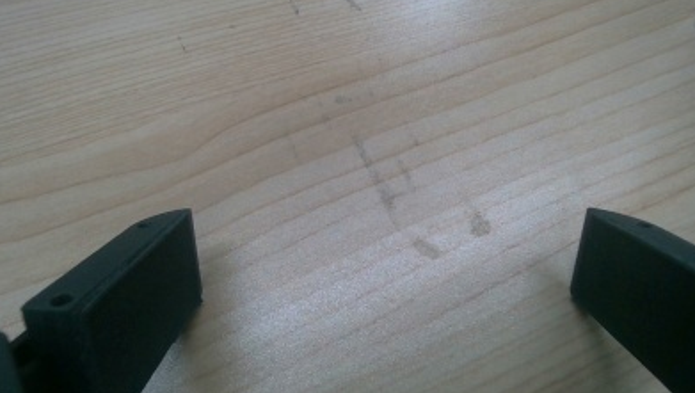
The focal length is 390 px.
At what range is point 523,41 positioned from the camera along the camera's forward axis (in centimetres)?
14.2

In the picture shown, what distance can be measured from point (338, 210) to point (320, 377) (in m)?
0.046

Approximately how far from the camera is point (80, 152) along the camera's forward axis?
0.120 metres

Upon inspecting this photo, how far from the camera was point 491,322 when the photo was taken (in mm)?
103

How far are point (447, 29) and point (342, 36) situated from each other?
0.039 m

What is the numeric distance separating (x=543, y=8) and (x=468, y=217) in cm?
9.3

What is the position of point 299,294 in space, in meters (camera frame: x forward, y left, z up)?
(0.106, 0.013, -0.027)

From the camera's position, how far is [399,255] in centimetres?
11.1

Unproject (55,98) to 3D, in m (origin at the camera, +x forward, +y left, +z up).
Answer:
(0.128, 0.097, 0.033)

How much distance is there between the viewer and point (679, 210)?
11.8 centimetres

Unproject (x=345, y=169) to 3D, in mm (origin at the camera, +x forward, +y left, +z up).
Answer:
(122, 1, 8)

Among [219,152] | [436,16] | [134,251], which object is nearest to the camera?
[134,251]

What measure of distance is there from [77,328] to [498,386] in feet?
0.303

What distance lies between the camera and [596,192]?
0.120 meters

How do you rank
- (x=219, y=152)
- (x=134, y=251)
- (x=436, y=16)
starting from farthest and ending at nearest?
1. (x=436, y=16)
2. (x=219, y=152)
3. (x=134, y=251)

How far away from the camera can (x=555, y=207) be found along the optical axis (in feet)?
0.386

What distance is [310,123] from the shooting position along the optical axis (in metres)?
0.128

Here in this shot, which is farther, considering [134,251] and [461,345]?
[461,345]

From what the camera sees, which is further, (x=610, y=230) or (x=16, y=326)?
(x=16, y=326)

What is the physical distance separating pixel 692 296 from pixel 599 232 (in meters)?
0.021

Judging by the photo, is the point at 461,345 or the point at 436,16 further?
the point at 436,16

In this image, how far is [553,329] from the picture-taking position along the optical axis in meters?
0.103

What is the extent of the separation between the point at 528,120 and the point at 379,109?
0.166 feet
